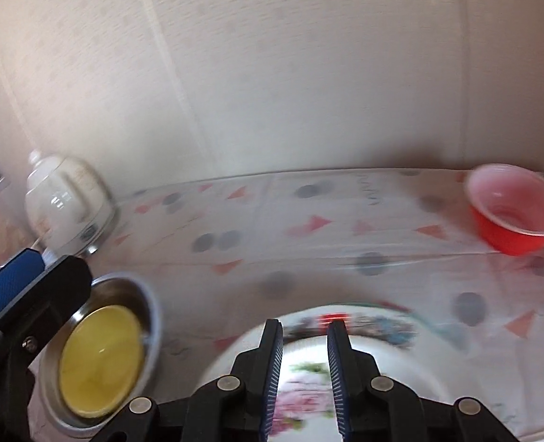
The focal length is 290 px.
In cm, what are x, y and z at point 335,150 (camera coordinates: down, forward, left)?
(-10.3, 40.5, -8.9)

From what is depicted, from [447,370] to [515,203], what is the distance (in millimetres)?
221

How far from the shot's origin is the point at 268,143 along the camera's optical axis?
0.416m

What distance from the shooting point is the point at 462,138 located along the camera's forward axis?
0.345m

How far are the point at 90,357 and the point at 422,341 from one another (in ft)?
1.009

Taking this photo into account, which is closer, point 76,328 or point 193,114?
point 76,328

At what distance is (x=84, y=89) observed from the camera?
0.377 metres

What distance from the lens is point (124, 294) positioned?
263mm

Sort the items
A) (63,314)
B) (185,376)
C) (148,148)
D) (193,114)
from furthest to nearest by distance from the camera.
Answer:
(148,148) → (193,114) → (185,376) → (63,314)

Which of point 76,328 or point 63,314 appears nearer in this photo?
point 63,314

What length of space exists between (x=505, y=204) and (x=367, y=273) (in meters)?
0.183

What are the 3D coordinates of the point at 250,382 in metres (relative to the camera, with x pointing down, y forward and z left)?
(0.048, 0.077, 0.007)

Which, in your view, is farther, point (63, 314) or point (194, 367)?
point (194, 367)

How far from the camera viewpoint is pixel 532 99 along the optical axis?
265 mm

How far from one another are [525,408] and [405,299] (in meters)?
0.141

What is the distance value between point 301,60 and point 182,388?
380 millimetres

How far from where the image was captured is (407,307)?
0.696ft

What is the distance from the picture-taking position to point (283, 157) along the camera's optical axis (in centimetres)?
42.8

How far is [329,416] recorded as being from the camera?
6.17 inches

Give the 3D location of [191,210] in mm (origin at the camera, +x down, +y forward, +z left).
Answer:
(-17, 414, 118)

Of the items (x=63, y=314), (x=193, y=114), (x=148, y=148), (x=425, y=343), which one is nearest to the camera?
(x=63, y=314)

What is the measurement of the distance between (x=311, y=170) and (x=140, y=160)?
0.293 m

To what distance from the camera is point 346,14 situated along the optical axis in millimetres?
276
